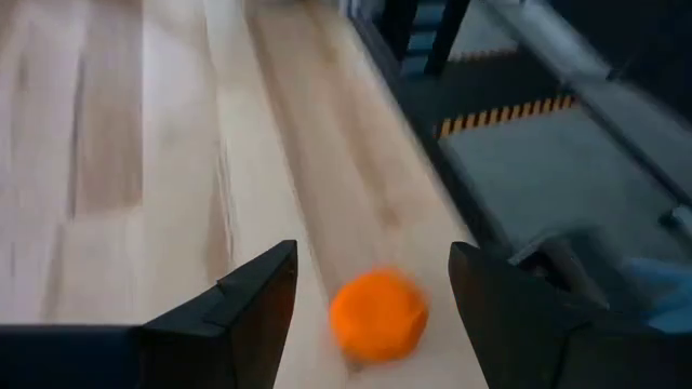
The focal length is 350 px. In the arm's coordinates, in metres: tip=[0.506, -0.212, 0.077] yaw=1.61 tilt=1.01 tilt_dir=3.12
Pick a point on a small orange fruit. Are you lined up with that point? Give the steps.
Small orange fruit: at (378, 312)
Where the gripper would land if it went straight down: (359, 319)
Gap right in the picture ≈ 0.008 m
Gap up in the picture ≈ 0.003 m
Picture right, in the arm's axes = (cos(yaw), sin(yaw)) = (cos(1.61), sin(1.61)) = (-0.039, 0.999)
Picture up, in the arm's axes = (-sin(yaw), cos(yaw)) = (-0.999, -0.039)
Move = gap right × picture right + gap up × picture up = 0.008 × (-0.039, 0.999) + 0.003 × (-0.999, -0.039) = (-0.003, 0.008) m
Target = tip + move = (0.506, -0.212) + (-0.003, 0.008) = (0.503, -0.204) m
Length of the move = √((-0.003)² + 0.008²) = 0.009 m
Lined up (within 0.02 m)? 0.009 < 0.02, so yes
